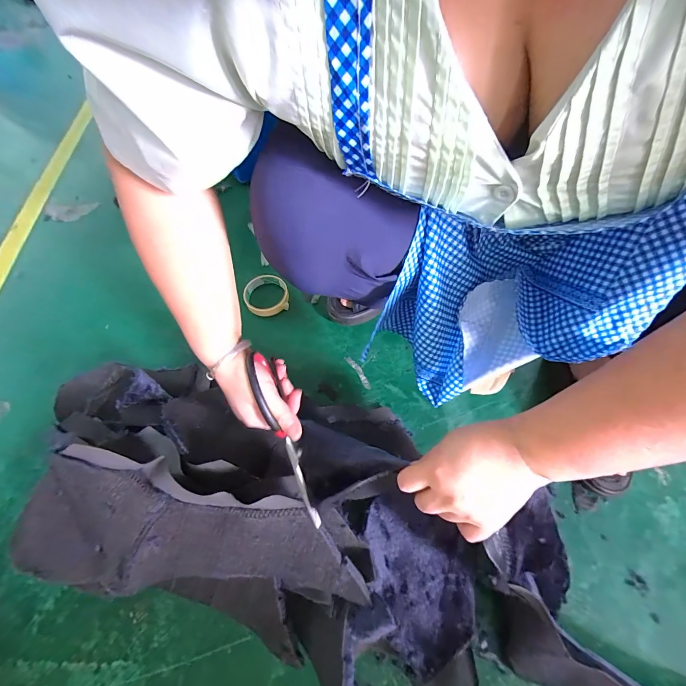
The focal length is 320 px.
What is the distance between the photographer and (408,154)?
0.187 m

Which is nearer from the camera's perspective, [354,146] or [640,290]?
[354,146]

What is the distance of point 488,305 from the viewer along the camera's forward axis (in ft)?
1.223

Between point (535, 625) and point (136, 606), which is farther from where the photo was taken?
point (136, 606)

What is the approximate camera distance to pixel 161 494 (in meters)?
0.345

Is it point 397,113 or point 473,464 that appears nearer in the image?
point 397,113

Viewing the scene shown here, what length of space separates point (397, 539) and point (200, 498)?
0.844 ft

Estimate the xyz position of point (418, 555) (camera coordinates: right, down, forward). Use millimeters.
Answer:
(98, 276, 414)

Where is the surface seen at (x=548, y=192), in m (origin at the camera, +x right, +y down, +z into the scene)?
(0.120, -0.088, 0.187)

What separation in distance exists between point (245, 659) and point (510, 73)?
635 mm

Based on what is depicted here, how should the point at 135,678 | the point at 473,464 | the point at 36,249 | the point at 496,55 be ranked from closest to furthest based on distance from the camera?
the point at 496,55 → the point at 473,464 → the point at 135,678 → the point at 36,249

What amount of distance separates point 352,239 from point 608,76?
16.8cm

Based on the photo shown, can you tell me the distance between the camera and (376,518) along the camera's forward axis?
17.33 inches

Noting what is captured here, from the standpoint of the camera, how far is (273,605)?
38.8 cm

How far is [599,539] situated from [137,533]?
23.85 inches

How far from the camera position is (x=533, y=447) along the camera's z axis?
0.235 m

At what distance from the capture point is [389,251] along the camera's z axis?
275 mm

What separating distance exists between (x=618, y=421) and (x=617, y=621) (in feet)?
1.356

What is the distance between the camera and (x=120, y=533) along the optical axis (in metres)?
0.361

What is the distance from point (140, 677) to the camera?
400mm

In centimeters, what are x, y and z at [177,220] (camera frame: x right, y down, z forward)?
(-15.2, -11.3, 29.4)

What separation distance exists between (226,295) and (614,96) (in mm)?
315

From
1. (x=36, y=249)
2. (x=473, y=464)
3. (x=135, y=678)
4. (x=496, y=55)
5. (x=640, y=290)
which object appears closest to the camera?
(x=496, y=55)
